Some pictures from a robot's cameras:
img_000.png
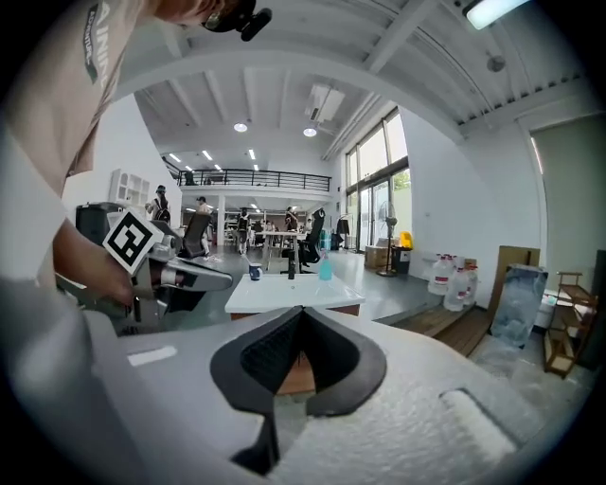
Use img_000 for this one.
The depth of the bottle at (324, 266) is 0.88 metres.
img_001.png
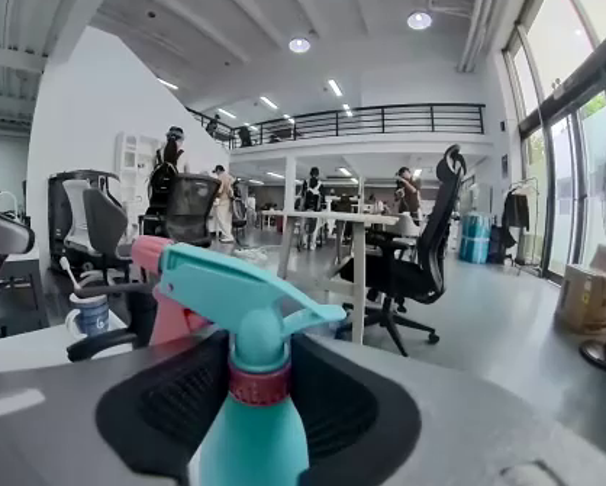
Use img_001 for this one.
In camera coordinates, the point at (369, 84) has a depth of 5.24 metres.
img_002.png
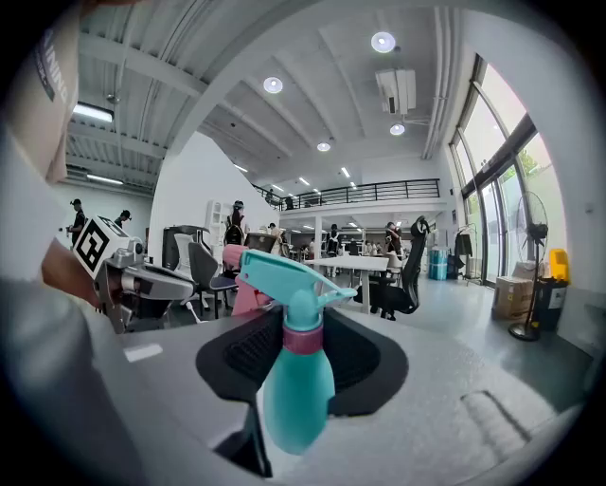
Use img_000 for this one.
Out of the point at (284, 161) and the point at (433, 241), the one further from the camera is the point at (284, 161).
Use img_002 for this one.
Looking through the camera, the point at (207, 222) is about 3.12 metres away.
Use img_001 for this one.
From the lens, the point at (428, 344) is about 1.25 metres away.
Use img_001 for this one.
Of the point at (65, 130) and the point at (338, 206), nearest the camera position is the point at (65, 130).
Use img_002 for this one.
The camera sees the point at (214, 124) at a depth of 4.66 metres.
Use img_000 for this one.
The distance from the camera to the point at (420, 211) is 2.36 metres.
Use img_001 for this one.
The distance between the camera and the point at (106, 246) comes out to 0.93 metres.
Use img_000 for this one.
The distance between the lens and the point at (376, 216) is 4.13 metres.
